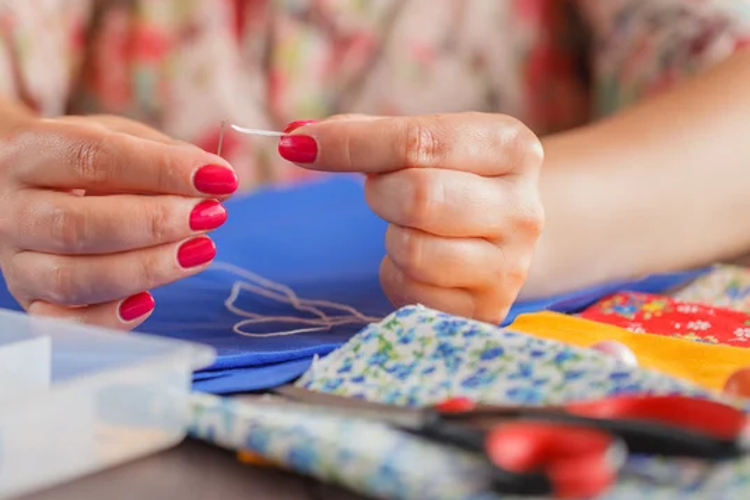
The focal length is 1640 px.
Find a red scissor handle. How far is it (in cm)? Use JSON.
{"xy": [668, 412], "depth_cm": 47.5}
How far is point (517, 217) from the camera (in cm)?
60.8
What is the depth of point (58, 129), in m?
0.583
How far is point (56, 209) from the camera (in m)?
0.586
